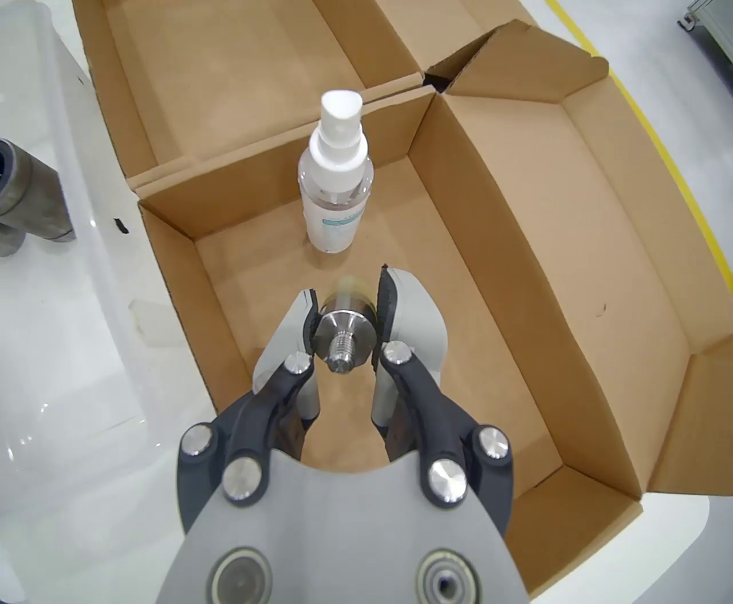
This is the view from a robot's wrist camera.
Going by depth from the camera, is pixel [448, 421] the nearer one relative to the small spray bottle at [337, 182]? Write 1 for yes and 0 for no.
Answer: 1
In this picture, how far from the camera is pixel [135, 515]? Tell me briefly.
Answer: Along the camera's viewing axis, pixel [135, 515] is 19.3 cm out.
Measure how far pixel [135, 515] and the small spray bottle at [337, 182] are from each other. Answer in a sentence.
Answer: As the crow flies, pixel [135, 515] to the small spray bottle at [337, 182] is 28.1 cm.
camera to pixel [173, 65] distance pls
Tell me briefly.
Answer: By my estimate, pixel [173, 65] is 24.1 cm from the camera.
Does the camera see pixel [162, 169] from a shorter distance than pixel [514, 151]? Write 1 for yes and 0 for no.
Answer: 1
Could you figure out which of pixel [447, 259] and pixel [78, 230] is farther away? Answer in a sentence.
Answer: Between pixel [447, 259] and pixel [78, 230], the more distant from the lens is pixel [447, 259].
